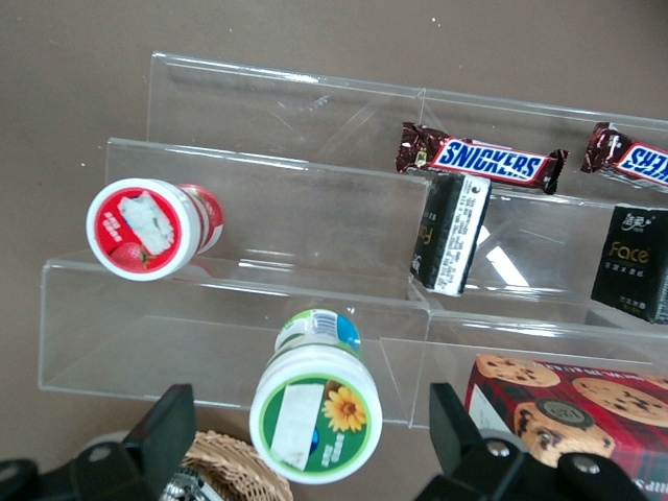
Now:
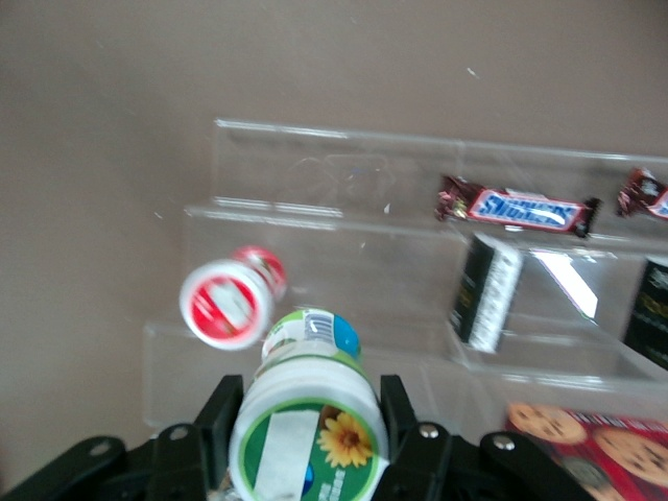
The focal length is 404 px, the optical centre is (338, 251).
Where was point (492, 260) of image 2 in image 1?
[459, 192]
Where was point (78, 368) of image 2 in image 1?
out of view
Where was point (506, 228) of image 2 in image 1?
hidden
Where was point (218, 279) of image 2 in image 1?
[132, 191]
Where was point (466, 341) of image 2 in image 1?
[426, 282]
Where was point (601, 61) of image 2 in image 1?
[565, 14]
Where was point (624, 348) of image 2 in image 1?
[591, 302]
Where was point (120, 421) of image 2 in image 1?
[28, 408]
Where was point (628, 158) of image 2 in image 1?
[594, 113]
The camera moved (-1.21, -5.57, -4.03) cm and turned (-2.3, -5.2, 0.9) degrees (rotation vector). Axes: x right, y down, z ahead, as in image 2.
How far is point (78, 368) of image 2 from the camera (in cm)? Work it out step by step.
Same point in image 1: out of view, so can't triangulate
Estimated depth: about 46.1 cm
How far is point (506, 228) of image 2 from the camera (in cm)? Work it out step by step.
Same point in image 1: hidden, so can't triangulate
Estimated depth: about 39.5 cm
